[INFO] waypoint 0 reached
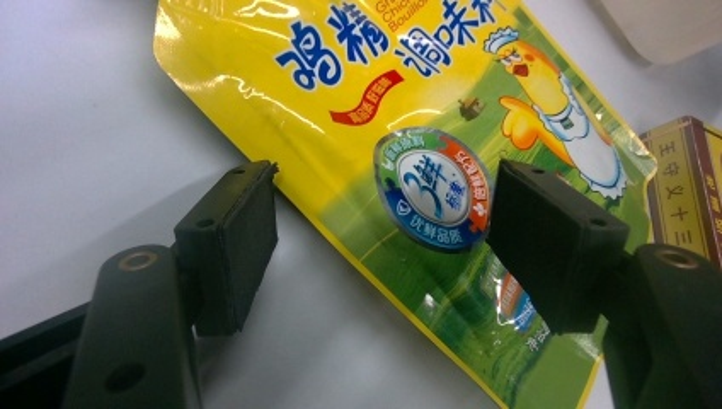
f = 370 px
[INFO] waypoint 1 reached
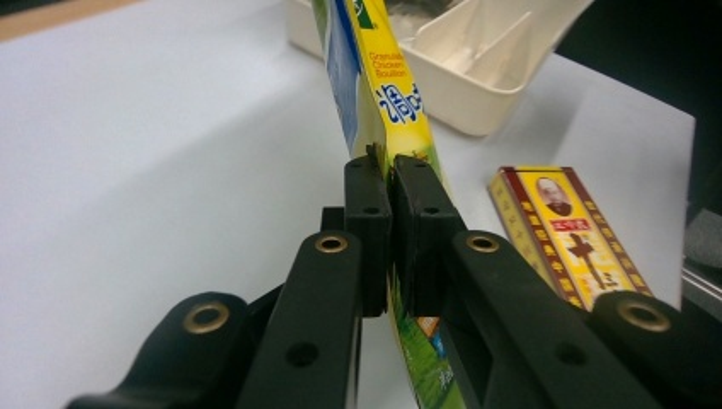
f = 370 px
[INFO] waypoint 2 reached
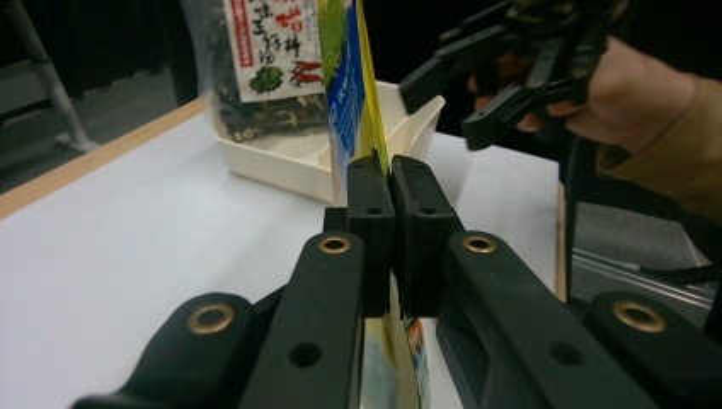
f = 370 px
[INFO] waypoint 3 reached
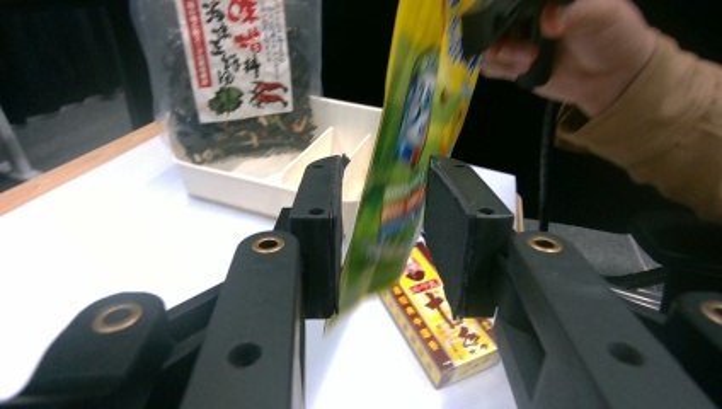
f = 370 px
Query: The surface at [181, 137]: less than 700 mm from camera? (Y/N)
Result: Y
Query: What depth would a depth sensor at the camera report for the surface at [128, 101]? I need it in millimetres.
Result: 1368
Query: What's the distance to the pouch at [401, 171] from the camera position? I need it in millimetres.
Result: 133
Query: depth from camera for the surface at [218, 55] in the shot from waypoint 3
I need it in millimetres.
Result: 360
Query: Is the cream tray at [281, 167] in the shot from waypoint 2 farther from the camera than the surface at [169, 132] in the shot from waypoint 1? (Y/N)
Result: Y
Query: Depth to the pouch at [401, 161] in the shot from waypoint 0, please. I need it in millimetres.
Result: 110
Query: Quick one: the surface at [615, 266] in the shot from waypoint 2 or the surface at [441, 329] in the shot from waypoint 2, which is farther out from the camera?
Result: surface at [615, 266] in the shot from waypoint 2
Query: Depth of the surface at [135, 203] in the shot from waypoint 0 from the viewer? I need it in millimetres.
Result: 92
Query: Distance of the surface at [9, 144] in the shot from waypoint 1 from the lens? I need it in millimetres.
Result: 229
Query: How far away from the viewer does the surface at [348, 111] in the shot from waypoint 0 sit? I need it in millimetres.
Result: 110
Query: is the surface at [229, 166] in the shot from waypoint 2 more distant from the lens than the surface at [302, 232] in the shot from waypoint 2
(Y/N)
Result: Y
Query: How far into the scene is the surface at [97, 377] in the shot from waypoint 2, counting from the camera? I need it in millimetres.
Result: 246
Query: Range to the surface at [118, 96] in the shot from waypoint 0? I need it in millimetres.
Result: 98
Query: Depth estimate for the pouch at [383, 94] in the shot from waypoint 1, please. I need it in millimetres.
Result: 111
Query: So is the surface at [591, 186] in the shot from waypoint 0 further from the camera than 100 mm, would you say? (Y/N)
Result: Y
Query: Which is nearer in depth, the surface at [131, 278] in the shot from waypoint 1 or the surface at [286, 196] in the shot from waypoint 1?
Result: surface at [131, 278] in the shot from waypoint 1
